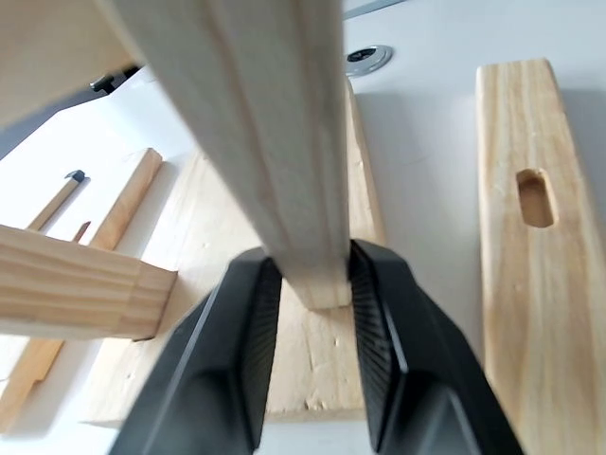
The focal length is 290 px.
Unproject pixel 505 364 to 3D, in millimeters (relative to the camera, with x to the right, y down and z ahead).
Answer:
(64, 40, 93)

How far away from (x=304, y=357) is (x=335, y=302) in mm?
24

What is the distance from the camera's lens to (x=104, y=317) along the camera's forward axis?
0.13m

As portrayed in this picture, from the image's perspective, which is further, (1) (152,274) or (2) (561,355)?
(1) (152,274)

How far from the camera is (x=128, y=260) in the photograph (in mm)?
140

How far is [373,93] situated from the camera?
241 mm

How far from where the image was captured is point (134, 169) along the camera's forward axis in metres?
0.27

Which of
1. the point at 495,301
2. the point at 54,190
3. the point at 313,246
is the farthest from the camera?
the point at 54,190

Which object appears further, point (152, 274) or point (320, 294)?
point (152, 274)

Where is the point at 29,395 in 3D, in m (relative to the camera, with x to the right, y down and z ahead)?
(-0.173, 0.097, 0.175)

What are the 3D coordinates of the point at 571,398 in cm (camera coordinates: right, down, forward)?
(7.8, 4.7, 8.4)

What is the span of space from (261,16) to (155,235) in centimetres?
18.9

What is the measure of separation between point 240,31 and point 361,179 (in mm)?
117

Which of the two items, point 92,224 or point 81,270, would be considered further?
point 92,224

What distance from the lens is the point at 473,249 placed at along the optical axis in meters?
0.14

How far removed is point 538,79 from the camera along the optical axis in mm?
154

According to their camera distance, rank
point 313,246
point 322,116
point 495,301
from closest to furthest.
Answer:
point 322,116
point 313,246
point 495,301

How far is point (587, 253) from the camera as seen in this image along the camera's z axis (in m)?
0.10

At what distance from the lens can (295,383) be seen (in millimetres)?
105

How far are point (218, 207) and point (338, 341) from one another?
12.5cm

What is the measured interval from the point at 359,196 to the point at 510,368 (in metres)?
0.09

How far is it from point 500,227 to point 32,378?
10.34 inches

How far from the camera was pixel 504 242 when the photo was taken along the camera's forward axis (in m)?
0.11
